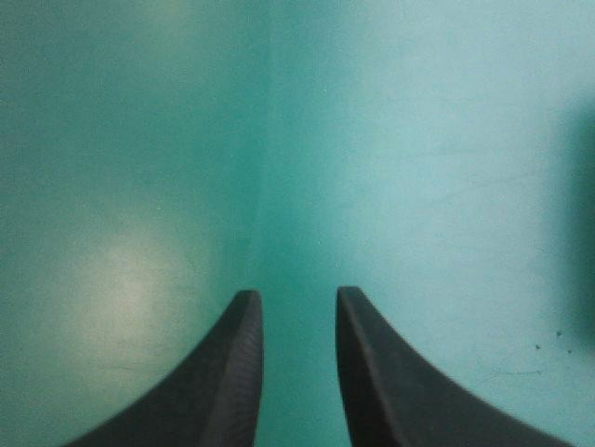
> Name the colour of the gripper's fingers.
Dark grey or black
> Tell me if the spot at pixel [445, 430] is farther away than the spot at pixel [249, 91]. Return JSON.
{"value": false}
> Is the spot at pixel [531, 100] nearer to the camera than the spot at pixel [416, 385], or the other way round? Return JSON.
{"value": "spot at pixel [416, 385]"}
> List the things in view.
Two gripper fingers, teal-green surface, small dark marks, dark shadowy area
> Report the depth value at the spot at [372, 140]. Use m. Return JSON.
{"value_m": 0.261}
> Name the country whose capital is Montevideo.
Montevideo is the capital of Uruguay.
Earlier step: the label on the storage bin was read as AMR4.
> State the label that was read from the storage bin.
AMR4
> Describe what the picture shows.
Two dark gripper fingers point over a mostly bare teal-green surface with a few small dark marks and a pale patch of glare.
